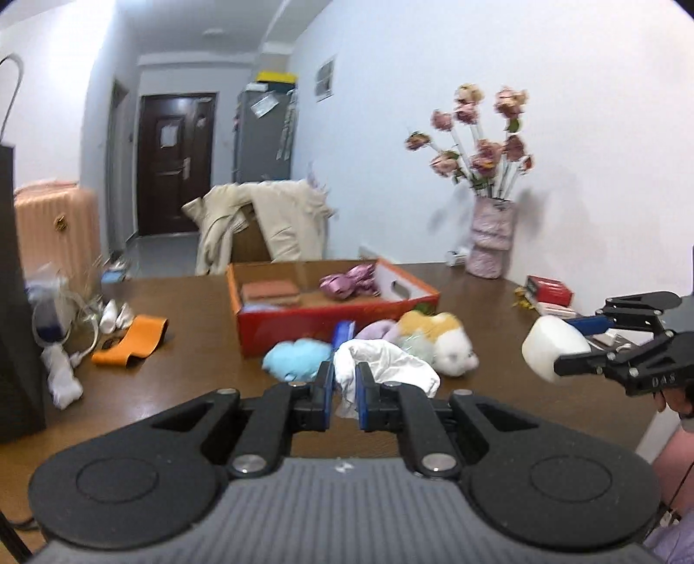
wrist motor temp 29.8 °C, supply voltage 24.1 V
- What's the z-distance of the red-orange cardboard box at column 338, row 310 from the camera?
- about 18.2 inches
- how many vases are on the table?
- There is one vase.
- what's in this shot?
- A black gripper faces a brown table holding an open red-sided box, soft toys and a vase of flowers, with another robot arm at the right and a dark door in the background.
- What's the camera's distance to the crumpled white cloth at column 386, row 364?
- about 6.3 inches
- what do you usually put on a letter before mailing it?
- a postage stamp
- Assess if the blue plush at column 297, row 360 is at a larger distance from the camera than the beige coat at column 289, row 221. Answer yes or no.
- no
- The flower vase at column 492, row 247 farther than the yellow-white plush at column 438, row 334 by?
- about 16.1 inches
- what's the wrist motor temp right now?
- 29.8 °C
